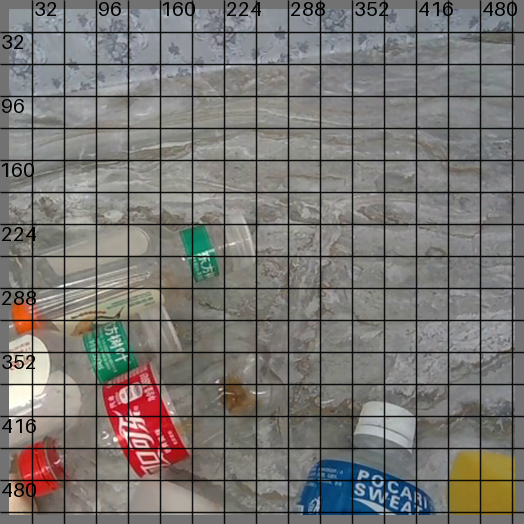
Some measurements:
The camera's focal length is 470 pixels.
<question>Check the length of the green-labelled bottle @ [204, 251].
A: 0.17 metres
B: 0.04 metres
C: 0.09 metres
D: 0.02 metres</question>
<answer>A: 0.17 metres</answer>
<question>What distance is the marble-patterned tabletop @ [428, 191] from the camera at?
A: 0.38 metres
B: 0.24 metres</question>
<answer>A: 0.38 metres</answer>
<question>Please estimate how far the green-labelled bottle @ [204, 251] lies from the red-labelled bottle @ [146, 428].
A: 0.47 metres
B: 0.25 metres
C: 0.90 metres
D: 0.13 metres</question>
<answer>D: 0.13 metres</answer>
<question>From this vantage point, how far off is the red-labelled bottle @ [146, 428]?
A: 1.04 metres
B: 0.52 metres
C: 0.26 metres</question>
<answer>C: 0.26 metres</answer>
